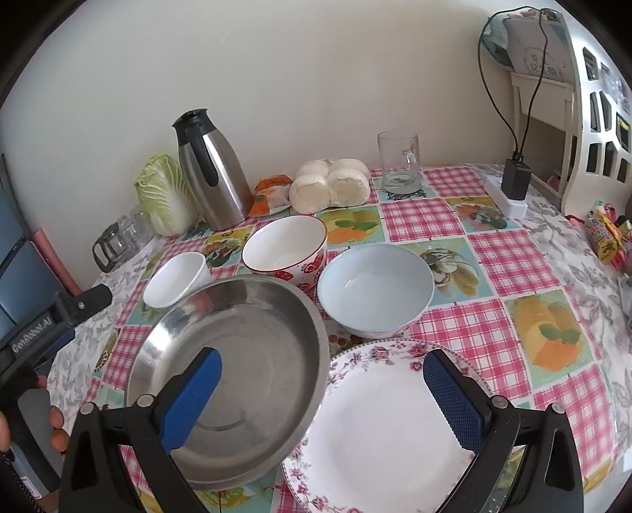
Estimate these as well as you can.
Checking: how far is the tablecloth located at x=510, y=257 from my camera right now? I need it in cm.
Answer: Close to 26.8 cm.
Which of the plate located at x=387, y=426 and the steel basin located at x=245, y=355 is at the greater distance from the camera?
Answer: The steel basin is the farther one.
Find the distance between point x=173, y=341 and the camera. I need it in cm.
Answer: Around 24.9 cm.
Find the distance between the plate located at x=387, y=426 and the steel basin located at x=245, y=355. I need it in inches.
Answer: Best guess: 6.0 in.
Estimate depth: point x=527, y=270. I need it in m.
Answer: 0.246 m from the camera.
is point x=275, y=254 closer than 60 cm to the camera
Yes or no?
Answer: yes
